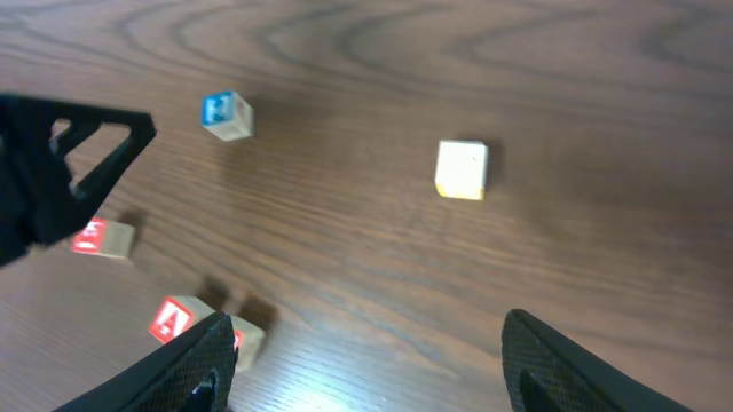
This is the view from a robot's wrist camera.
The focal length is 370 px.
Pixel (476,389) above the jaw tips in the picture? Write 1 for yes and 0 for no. 0.
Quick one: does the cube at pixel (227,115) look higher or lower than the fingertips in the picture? The cube at pixel (227,115) is higher in the picture.
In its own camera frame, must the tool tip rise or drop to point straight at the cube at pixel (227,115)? Up, in the camera frame.
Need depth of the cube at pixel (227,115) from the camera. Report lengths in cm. That's 31.1 centimetres.
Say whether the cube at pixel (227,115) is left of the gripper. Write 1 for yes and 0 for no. 1
